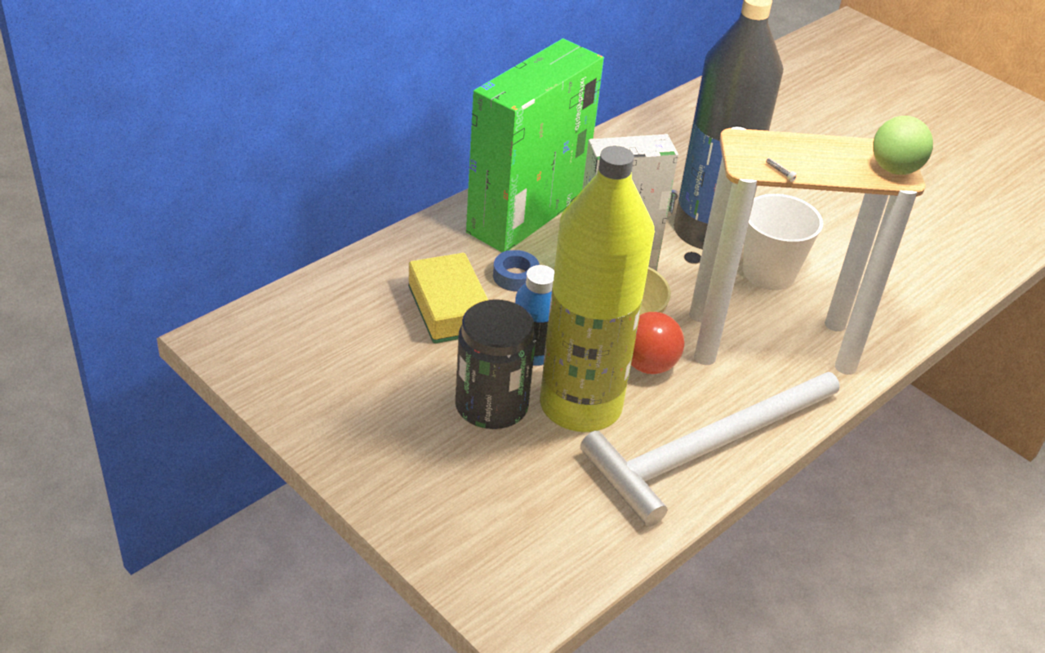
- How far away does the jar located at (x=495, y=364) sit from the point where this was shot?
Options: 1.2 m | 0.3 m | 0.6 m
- 1.2 m
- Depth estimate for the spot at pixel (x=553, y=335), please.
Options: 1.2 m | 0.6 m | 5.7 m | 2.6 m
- 1.2 m
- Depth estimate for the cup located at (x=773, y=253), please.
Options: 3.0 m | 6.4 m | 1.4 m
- 1.4 m
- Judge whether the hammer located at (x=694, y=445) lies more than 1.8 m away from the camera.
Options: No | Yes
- No
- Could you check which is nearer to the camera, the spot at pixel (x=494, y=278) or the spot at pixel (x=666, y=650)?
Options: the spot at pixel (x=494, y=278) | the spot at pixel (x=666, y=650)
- the spot at pixel (x=494, y=278)
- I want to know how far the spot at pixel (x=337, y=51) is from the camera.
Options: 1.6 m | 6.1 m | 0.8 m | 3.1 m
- 1.6 m
